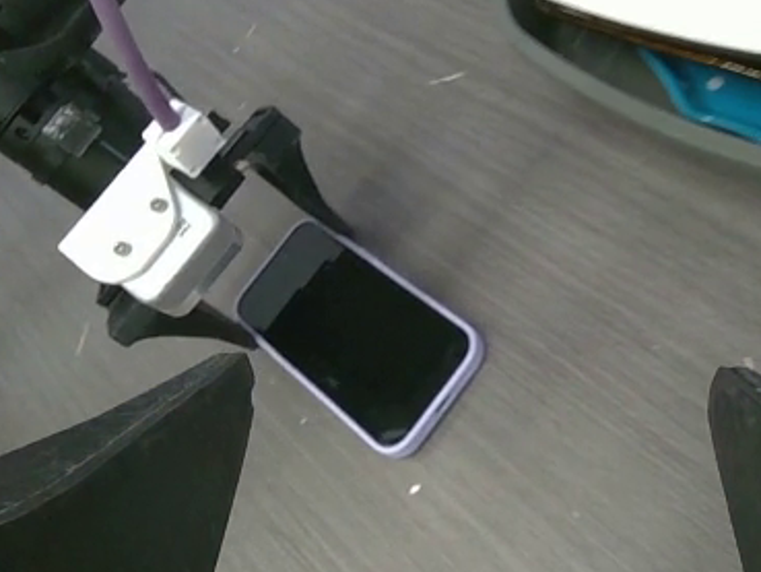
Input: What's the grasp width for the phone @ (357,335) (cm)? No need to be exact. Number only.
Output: 7
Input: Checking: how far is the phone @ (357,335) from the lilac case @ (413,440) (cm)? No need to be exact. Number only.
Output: 7
